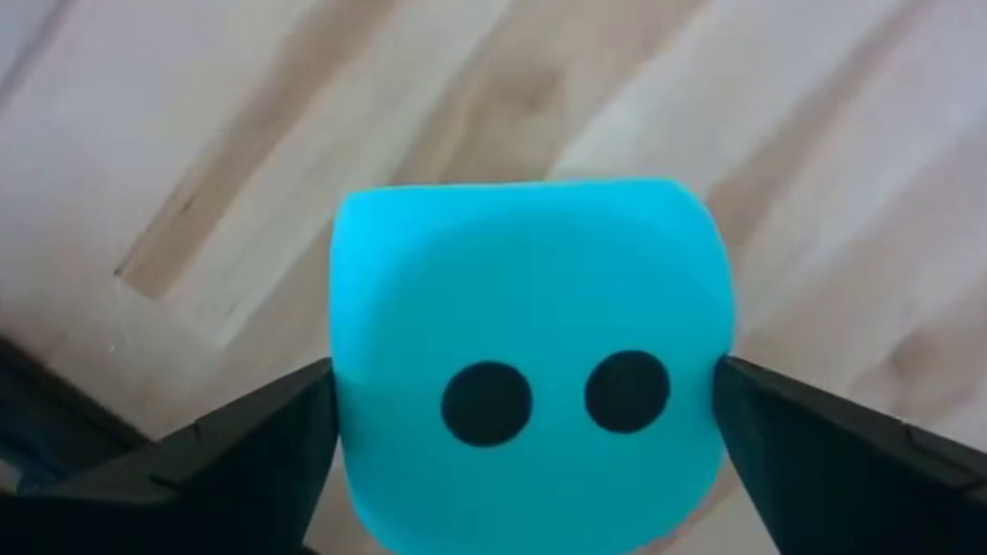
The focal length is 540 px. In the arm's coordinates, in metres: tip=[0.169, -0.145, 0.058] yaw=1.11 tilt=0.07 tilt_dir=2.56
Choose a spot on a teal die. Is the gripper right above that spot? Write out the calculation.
Teal die: at (526, 392)
Where the gripper would land: (532, 375)
Gap right in the image ≈ -0.002 m
Gap up in the image ≈ 0.002 m
Image right, in the arm's axes = (cos(yaw), sin(yaw)) = (cos(1.11), sin(1.11)) = (0.445, 0.896)
Image up, in the arm's axes = (-sin(yaw), cos(yaw)) = (-0.896, 0.445)
Move = gap right · image right + gap up · image up = -0.002 · (0.445, 0.896) + 0.002 · (-0.896, 0.445) = (-0.003, -0.001) m
Goal = tip + move = (0.169, -0.145) + (-0.003, -0.001) = (0.166, -0.146) m
Length of the move = √((-0.003)² + (-0.001)²) = 0.003 m
Lined up (within 0.02 m)? 0.003 < 0.02, so yes
